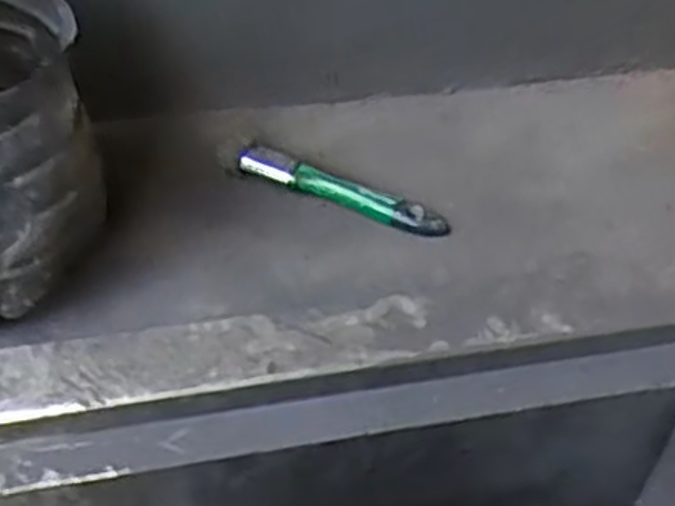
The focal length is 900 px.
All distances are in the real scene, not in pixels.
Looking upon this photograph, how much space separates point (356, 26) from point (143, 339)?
0.283 meters

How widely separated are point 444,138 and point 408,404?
8.42 inches

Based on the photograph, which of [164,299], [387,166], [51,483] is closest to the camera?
[51,483]

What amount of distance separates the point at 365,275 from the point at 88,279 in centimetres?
16.9

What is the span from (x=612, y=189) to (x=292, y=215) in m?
0.226

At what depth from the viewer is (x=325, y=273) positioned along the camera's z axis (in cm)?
56.1

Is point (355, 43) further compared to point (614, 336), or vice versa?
point (355, 43)

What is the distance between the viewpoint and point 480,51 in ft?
2.242

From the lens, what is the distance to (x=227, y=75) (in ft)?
2.106

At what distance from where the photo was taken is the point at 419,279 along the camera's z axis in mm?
559

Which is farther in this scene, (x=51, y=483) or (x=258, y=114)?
(x=258, y=114)

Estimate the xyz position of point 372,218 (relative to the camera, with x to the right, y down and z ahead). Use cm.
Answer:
(2.3, -2.3, 58.7)

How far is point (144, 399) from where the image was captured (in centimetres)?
49.7

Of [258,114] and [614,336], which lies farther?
[258,114]

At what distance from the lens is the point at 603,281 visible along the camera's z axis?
563mm

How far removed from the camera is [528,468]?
0.588 meters

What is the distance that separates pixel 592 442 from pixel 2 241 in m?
0.377

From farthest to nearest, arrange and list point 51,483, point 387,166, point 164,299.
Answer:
1. point 387,166
2. point 164,299
3. point 51,483

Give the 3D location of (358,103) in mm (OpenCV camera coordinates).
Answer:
(15, -111, 668)

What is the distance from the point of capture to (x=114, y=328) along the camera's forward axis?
527 mm

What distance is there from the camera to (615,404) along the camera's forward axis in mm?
549

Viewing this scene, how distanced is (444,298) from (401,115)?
6.74 inches

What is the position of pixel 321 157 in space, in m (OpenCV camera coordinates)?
(-0.011, -0.067, 0.629)
